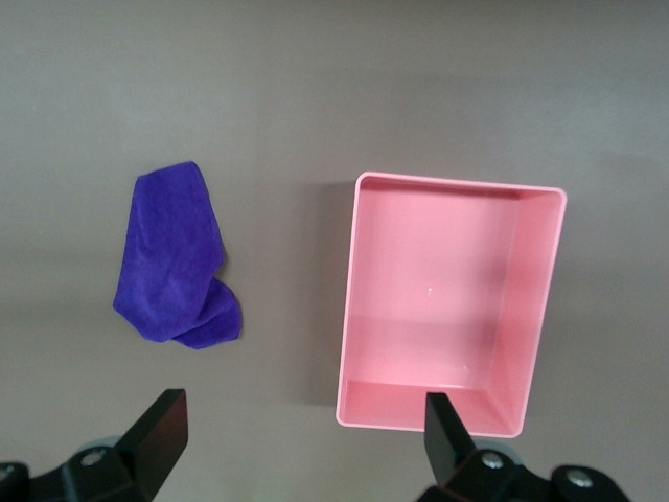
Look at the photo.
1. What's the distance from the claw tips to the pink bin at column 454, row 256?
0.442 meters
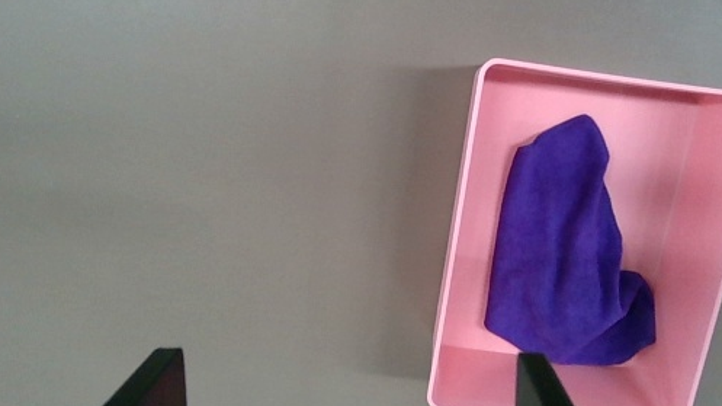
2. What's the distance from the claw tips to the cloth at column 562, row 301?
0.447 meters
